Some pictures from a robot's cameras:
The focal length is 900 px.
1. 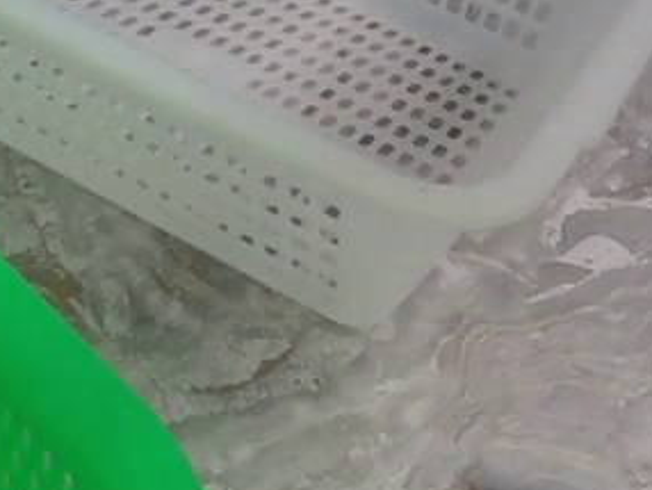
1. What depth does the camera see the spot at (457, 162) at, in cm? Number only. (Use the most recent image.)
39.2
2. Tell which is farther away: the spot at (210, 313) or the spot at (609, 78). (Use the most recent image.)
spot at (210, 313)
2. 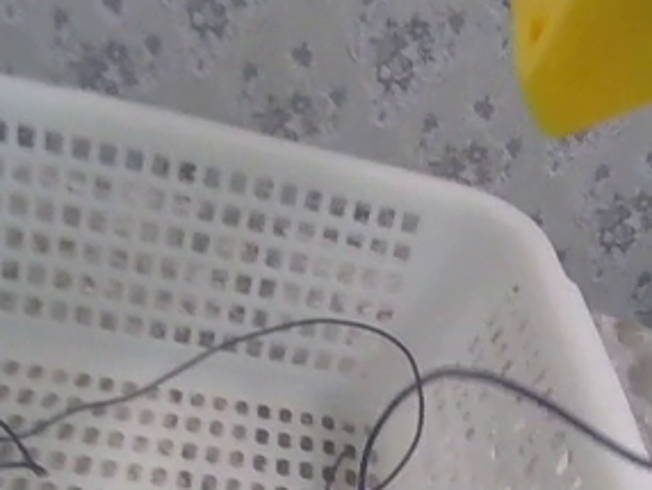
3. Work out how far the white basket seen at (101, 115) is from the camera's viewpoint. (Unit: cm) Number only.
36.1
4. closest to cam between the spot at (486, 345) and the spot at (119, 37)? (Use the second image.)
spot at (486, 345)
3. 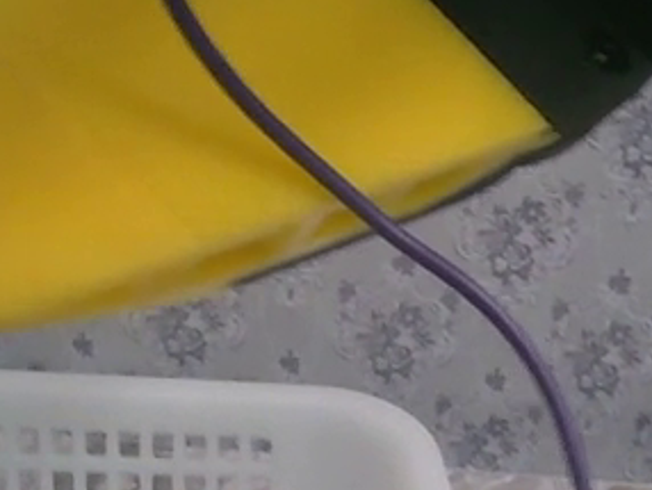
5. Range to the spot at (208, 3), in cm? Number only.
8.6
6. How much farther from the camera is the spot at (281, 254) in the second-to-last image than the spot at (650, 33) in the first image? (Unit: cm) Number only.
9.0
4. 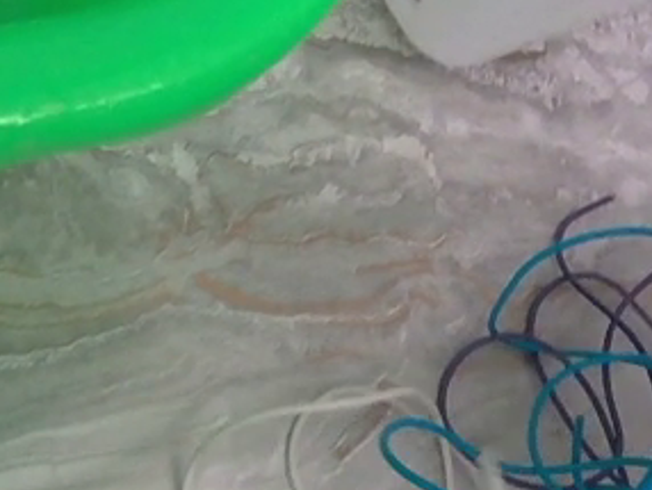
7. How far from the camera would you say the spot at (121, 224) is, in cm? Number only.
19.7
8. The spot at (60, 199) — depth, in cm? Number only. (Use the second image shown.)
37.0
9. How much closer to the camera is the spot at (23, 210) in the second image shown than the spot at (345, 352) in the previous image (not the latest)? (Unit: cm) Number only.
12.4
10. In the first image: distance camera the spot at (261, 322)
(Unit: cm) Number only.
32.4
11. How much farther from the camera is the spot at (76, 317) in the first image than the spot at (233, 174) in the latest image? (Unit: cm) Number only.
10.1
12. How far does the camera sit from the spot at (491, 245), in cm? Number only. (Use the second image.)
36.8
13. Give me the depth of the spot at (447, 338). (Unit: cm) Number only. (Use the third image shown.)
48.8
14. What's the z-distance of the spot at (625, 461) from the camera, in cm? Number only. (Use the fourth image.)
22.1
